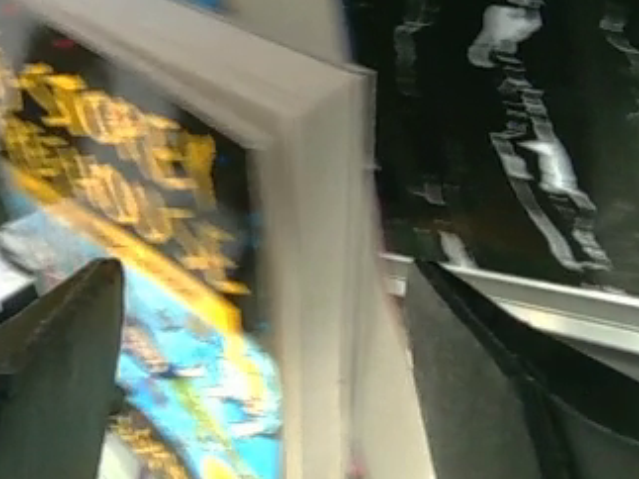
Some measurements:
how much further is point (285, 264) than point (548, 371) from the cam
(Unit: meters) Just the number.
0.045
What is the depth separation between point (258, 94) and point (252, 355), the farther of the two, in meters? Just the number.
0.034
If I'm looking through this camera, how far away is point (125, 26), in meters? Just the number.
0.140
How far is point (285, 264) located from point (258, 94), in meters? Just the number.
0.031
